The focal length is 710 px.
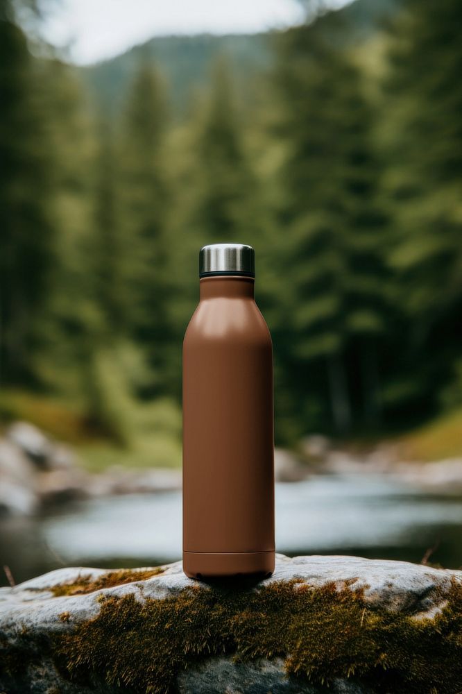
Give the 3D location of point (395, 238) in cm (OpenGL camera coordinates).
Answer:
(503, 331, -2159)

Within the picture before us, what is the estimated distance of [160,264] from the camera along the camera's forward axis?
2338 cm

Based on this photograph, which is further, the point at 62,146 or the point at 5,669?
the point at 62,146

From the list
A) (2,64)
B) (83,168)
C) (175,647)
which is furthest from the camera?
(83,168)

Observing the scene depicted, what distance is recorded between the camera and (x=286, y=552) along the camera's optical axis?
9.05 m

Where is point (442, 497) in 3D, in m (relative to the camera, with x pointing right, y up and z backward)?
(3.98, -2.84, -13.30)

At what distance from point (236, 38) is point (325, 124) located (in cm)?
4584

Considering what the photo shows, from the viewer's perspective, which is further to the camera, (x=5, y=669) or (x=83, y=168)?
(x=83, y=168)

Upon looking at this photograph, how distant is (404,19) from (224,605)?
22247mm

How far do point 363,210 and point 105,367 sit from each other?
9213mm

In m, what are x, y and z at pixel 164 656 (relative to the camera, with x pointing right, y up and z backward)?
(-0.23, -1.06, -2.42)

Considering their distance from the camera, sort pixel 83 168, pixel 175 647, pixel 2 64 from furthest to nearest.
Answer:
pixel 83 168 > pixel 2 64 > pixel 175 647

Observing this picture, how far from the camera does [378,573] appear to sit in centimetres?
247

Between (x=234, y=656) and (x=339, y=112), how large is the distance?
21.7 meters

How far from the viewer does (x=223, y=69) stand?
23.7m

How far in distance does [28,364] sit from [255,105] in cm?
1455

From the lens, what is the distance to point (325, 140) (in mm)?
22281

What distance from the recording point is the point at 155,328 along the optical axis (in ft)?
74.2

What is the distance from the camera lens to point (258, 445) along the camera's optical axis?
2393 millimetres

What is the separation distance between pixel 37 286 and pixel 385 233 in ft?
34.5

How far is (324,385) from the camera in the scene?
2250cm

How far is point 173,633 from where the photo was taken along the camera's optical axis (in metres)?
2.43
